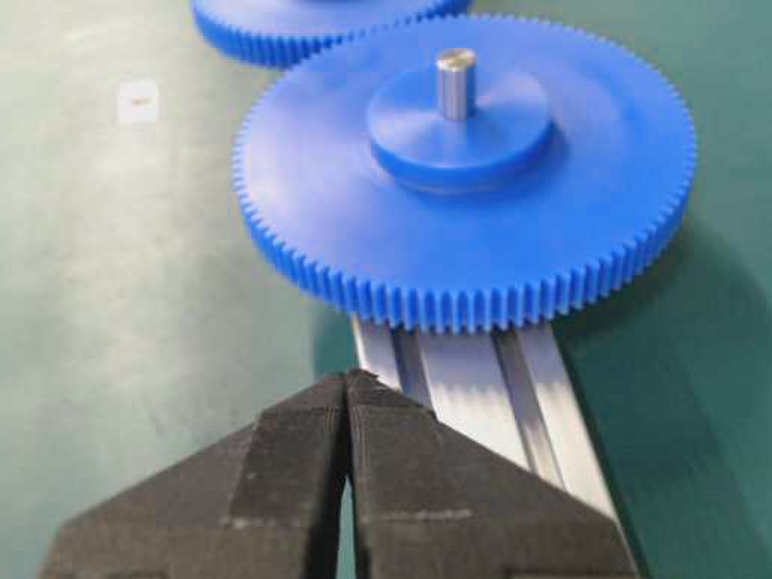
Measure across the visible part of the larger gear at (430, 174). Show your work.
Actual span ≈ 14.7 cm
Opposite edges: (235, 174), (693, 174)
Span in the image = 693 - 235 = 458 px
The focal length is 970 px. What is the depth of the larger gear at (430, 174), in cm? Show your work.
Distance from the camera = focal length * actual span / span in the image = 970 * 14.7 / 458 = 31.1 cm
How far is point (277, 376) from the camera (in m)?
0.334
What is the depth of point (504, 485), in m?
0.105
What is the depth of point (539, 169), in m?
0.311
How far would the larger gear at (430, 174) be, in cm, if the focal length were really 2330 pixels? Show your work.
Distance from the camera = focal length * actual span / span in the image = 2330 * 14.7 / 458 = 74.8 cm
